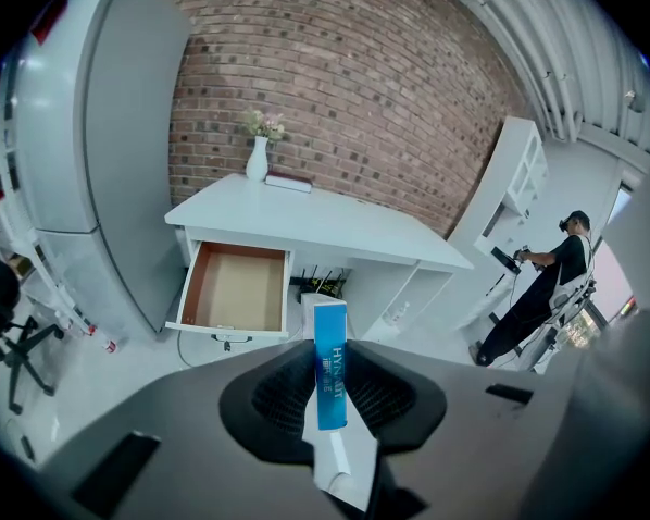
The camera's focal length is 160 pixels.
In this photo, of the spot at pixel (296, 125) and the spot at pixel (304, 262), the one closer to the camera is the spot at pixel (296, 125).
The spot at pixel (194, 299) is more remote from the camera than the small blue-and-white box located at (329, 356) by 359 mm.
Of the two, the spot at pixel (187, 177) and the drawer located at (234, 293), the farther is the spot at pixel (187, 177).
The desk located at (309, 219) has a depth from the camera of 561 mm.
Relative to the camera, the spot at pixel (359, 293) sits at a depth of 1160 mm.
Comparing how far the spot at pixel (404, 271) and the spot at pixel (459, 132) are from the camera, the farther is the spot at pixel (459, 132).
The distance of the desk located at (309, 219) from the spot at pixel (459, 132) is about 1433 mm.
